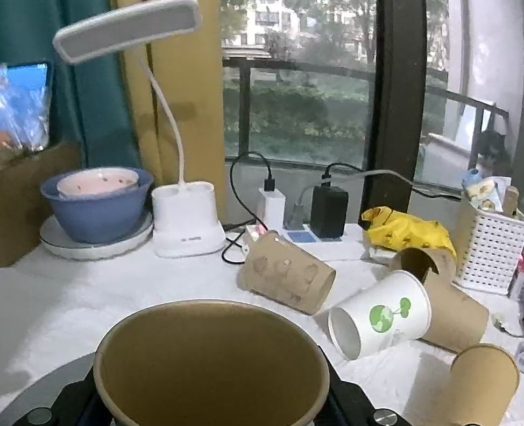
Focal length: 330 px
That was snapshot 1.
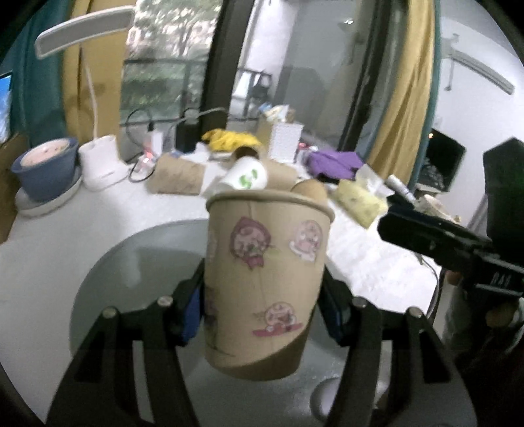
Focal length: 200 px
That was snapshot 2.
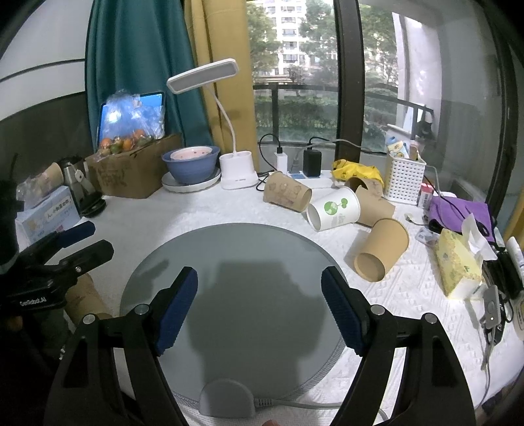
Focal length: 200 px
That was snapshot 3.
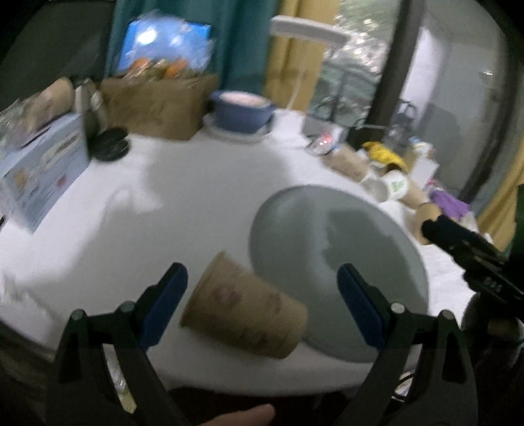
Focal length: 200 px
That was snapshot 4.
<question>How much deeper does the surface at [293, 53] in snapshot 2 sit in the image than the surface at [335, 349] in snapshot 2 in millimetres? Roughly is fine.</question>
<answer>400</answer>
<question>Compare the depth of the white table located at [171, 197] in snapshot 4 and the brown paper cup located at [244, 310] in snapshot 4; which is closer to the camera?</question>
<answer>brown paper cup</answer>
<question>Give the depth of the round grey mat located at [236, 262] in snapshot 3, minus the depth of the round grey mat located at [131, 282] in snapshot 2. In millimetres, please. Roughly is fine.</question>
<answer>117</answer>
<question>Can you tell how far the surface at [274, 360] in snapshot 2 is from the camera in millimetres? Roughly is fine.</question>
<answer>70</answer>
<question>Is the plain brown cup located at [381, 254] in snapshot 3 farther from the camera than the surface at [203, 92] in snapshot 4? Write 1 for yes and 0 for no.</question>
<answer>0</answer>
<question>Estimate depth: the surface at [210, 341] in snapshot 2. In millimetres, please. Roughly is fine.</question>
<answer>80</answer>
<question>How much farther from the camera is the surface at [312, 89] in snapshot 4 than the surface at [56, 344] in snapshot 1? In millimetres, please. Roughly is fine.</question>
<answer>199</answer>
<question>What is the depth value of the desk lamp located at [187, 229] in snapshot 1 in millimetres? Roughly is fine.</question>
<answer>464</answer>
